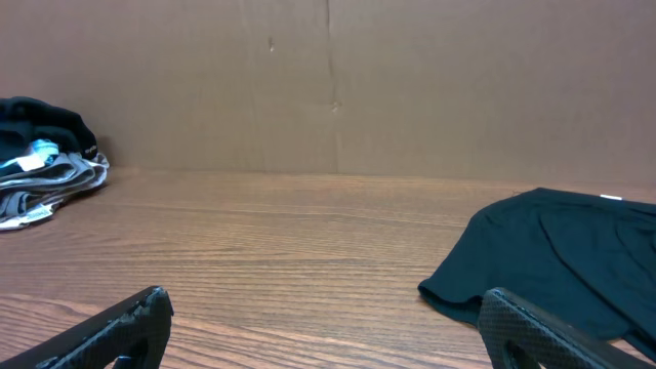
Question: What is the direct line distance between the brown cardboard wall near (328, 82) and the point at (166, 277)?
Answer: 15.3 inches

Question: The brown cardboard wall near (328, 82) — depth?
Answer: 22.5 inches

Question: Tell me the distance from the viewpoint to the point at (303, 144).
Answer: 25.0 inches

